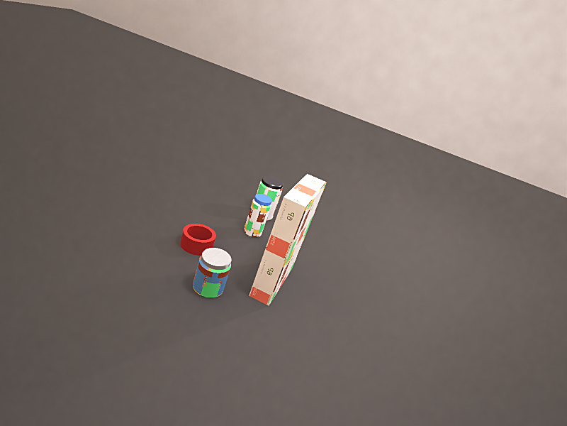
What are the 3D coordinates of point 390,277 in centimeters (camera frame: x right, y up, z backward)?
(38.3, -23.1, -137.9)

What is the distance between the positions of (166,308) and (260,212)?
0.466 metres

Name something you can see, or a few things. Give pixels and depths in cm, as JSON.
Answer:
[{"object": "box", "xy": [286, 237], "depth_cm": 95.1}, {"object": "jar", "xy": [257, 215], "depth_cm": 127.6}]

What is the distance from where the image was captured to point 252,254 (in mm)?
1232

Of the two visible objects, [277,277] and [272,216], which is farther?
[272,216]

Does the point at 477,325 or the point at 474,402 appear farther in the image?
the point at 477,325

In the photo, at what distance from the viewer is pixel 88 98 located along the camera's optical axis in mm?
2005

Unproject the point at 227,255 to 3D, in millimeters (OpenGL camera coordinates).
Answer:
(-147, -110, -998)

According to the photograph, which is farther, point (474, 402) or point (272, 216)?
point (272, 216)

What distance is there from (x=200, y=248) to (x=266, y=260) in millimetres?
240

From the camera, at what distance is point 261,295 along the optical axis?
3.407 ft

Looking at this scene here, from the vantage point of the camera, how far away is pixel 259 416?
29.71 inches

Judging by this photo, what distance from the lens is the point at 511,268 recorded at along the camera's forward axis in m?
1.796

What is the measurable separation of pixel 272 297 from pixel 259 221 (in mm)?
320

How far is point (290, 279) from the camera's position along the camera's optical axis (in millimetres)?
1180

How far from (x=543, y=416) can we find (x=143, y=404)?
3.282 feet

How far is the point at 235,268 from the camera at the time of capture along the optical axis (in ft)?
3.741

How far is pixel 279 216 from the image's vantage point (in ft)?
3.074
